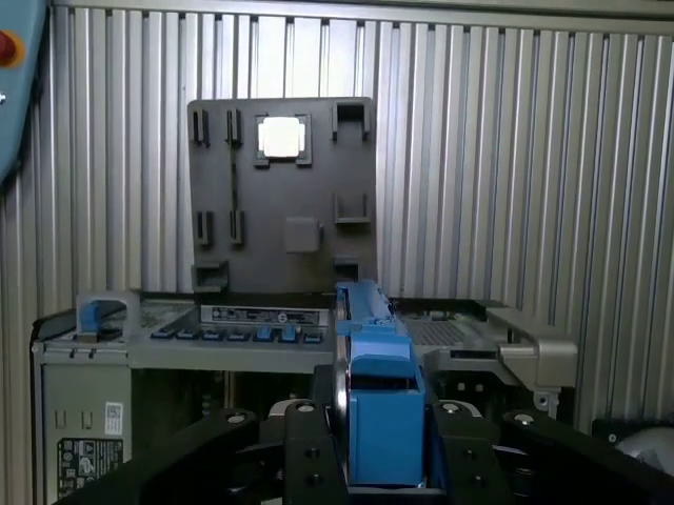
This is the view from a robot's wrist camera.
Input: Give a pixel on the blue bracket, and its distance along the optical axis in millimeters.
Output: (379, 404), 114mm
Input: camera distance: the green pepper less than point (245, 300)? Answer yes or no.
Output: I can't see the green pepper here.
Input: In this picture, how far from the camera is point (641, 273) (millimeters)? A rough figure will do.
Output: About 488mm.
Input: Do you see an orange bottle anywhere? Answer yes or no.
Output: No
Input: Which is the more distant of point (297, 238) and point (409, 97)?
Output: My answer is point (409, 97).
